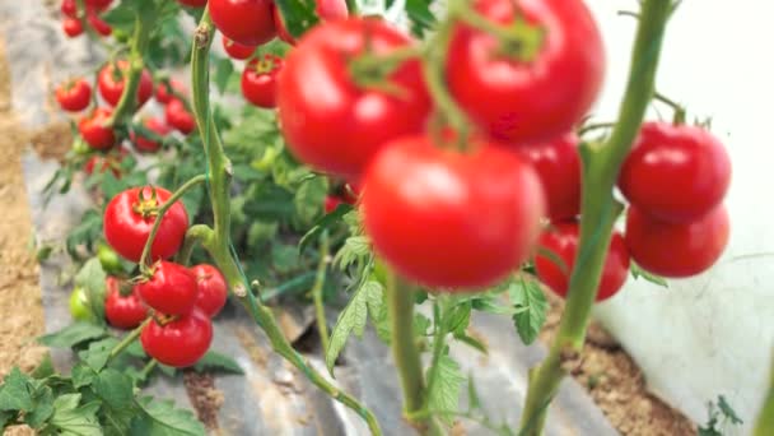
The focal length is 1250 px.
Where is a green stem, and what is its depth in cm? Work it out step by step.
Pixel: (318, 292)
Edge pixels: (322, 232), (322, 355)
Size in the image = 355 − 232 = 123 px
Real size ≈ 12.6 cm
Depth = focal length × real size / size in the image = 1250 × 12.6 / 123 = 128.0 cm
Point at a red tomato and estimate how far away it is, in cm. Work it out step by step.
Pixel: (451, 212)
Edge pixels: (363, 196), (539, 227)
Size in the image = √((539 − 363)² + (227 − 196)²) = 179 px
Real size ≈ 8.5 cm
Depth = focal length × real size / size in the image = 1250 × 8.5 / 179 = 59.4 cm
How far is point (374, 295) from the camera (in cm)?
97.9
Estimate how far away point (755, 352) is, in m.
1.19
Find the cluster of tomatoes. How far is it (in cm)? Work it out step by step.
Pixel: (161, 279)
Edge pixels: (130, 189), (190, 365)
Size in the image = √((190 − 130)² + (365 − 189)²) = 186 px
Real size ≈ 15.7 cm
Depth = focal length × real size / size in the image = 1250 × 15.7 / 186 = 105.5 cm
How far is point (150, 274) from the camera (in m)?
1.02
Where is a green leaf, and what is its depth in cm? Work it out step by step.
Pixel: (353, 319)
Edge pixels: (326, 365), (376, 282)
Size in the image = √((376 − 326)² + (365 − 282)²) = 97 px
Real size ≈ 7.6 cm
Depth = focal length × real size / size in the image = 1250 × 7.6 / 97 = 97.9 cm
